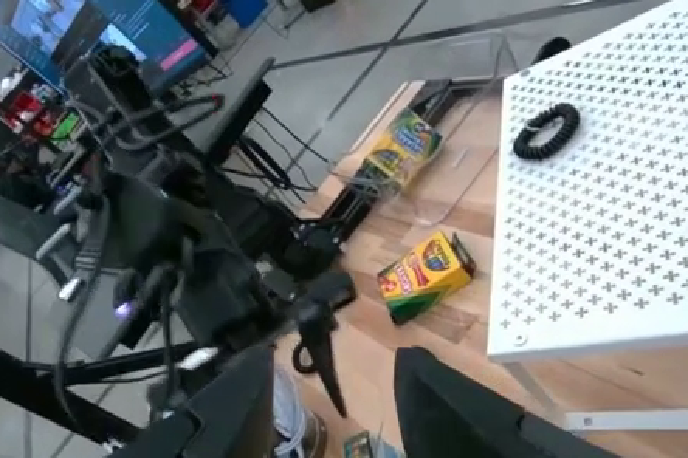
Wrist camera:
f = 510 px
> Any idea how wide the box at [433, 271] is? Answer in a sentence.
The box at [433, 271] measures 7.0 centimetres across.
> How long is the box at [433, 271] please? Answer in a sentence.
Taking its longest dimension, the box at [433, 271] measures about 11.2 centimetres.
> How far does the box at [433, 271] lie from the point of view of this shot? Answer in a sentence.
The box at [433, 271] lies at roughly 58.4 centimetres from the camera.
